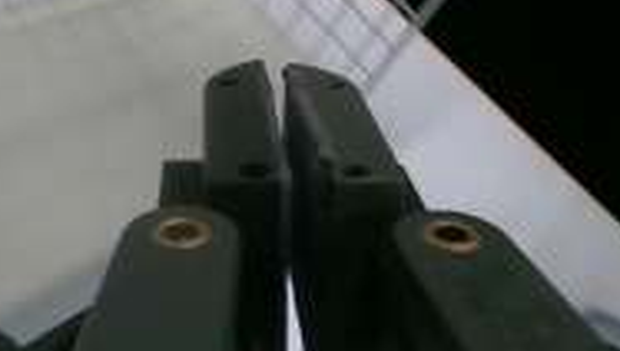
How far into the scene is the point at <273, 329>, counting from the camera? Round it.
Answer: The depth is 9 cm.
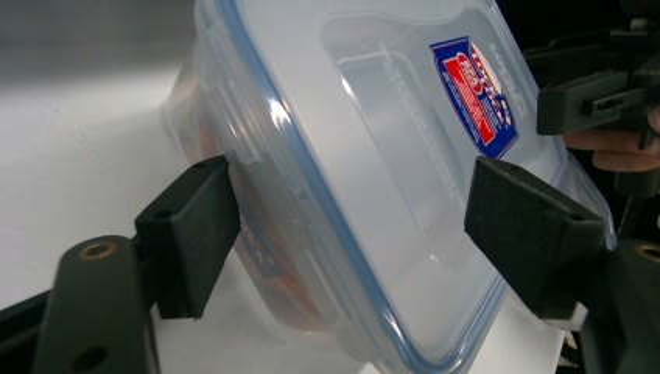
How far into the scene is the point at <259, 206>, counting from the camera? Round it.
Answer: The depth is 9 cm.
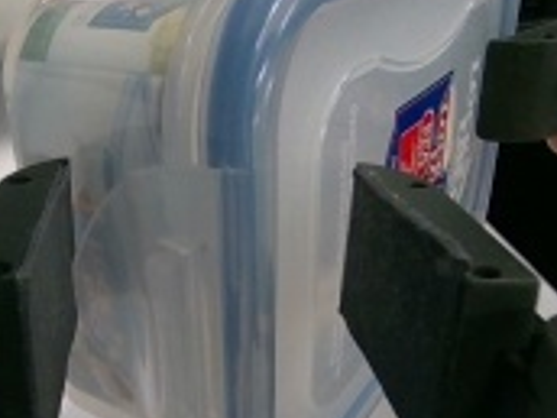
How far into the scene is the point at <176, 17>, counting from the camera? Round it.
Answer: The depth is 10 cm.
